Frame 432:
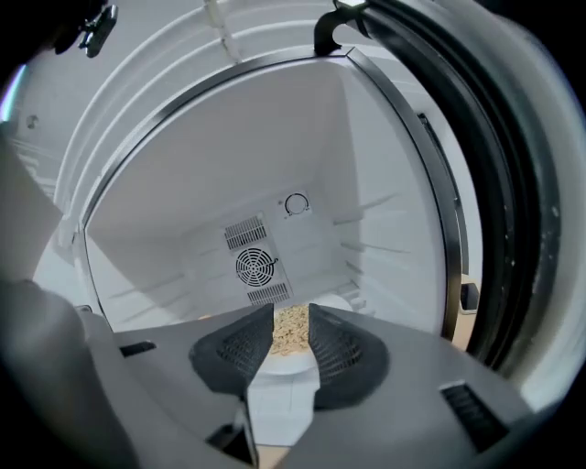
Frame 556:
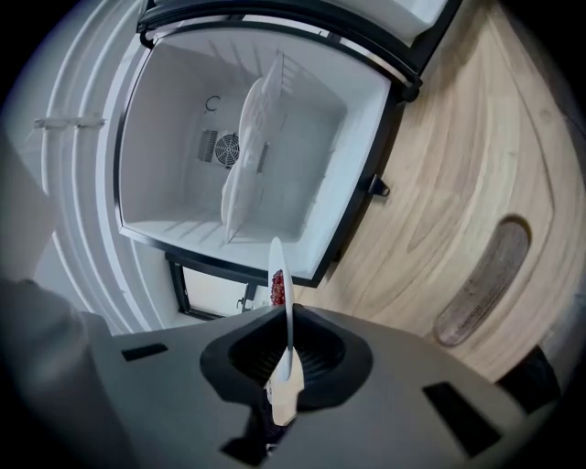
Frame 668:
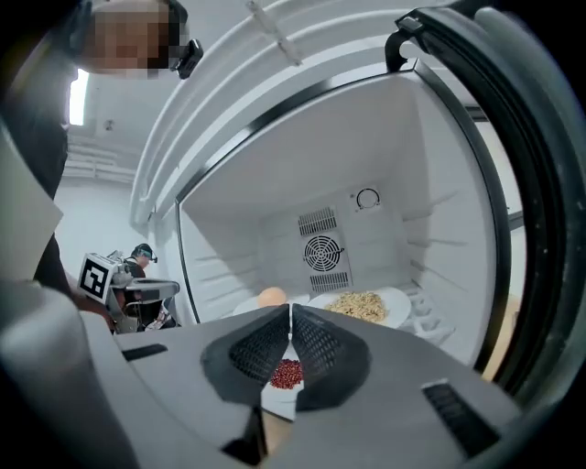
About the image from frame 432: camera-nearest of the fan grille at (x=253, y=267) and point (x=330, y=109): point (x=330, y=109)
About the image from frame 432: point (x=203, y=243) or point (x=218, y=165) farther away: point (x=203, y=243)
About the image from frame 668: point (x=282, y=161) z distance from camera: 16.6 centimetres
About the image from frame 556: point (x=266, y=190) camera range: 38.3 centimetres
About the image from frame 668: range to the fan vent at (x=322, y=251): 31.0 centimetres
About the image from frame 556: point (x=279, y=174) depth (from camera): 36.6 centimetres
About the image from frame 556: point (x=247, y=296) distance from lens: 133.3 centimetres
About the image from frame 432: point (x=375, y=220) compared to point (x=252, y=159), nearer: point (x=375, y=220)
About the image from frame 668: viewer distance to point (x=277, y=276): 36.8 centimetres
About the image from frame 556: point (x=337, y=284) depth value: 25.1 centimetres
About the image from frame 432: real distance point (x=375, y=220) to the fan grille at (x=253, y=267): 24.0 centimetres
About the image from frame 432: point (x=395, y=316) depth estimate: 11.4 centimetres
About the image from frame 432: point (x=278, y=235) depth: 27.3 centimetres
